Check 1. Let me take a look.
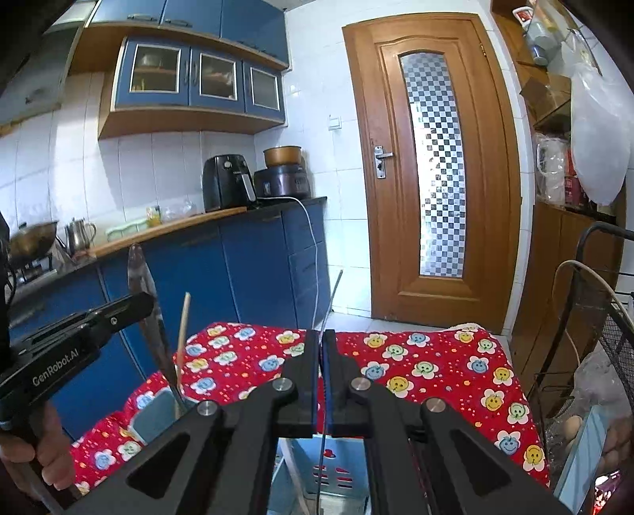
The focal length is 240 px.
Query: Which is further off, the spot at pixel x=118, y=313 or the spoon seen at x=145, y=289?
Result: The spoon seen at x=145, y=289
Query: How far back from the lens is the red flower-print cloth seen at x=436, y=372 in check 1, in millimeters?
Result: 296 millimeters
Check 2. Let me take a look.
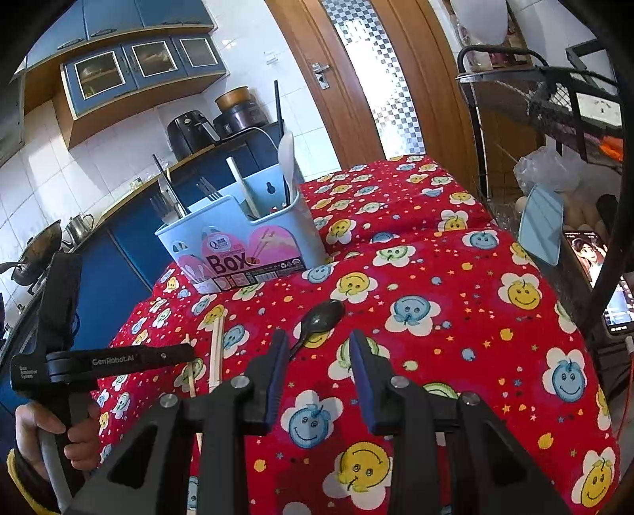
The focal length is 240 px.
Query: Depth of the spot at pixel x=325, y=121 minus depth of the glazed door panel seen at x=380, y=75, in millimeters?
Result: 292 millimeters
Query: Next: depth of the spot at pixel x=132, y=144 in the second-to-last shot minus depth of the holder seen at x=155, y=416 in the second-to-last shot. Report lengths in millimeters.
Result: 660 millimeters
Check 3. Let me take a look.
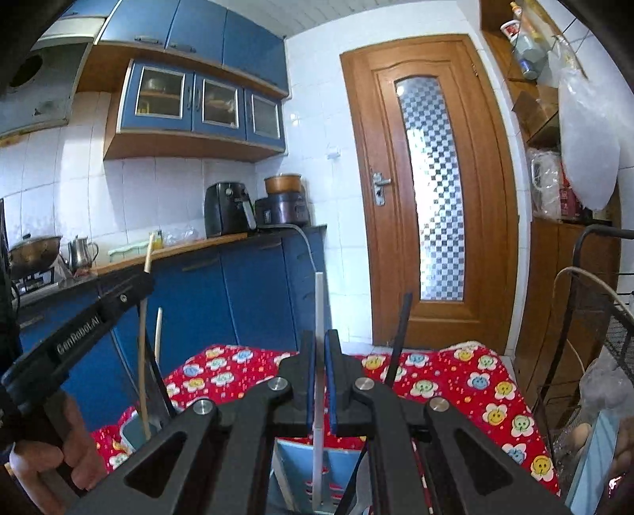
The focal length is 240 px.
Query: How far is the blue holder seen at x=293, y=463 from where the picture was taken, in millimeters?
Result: 132 millimeters
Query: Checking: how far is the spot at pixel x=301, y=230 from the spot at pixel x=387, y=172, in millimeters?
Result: 568 millimeters
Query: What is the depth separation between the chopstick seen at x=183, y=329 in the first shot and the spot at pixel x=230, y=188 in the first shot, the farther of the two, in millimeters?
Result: 858 millimeters
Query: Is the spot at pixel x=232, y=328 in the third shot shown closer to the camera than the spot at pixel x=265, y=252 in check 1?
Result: Yes
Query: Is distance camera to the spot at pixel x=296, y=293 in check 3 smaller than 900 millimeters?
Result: No
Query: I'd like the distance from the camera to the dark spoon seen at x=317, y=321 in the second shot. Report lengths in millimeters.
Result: 187 millimeters
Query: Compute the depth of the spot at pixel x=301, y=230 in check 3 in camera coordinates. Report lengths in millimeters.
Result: 1263 millimeters
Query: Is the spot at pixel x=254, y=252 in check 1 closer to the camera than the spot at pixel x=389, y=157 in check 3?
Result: Yes
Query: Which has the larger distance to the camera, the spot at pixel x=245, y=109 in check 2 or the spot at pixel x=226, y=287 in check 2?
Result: The spot at pixel x=245, y=109 in check 2
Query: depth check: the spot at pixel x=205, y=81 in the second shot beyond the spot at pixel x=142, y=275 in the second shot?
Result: Yes
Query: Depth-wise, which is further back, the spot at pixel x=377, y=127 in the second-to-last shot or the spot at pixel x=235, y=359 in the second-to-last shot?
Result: The spot at pixel x=377, y=127 in the second-to-last shot
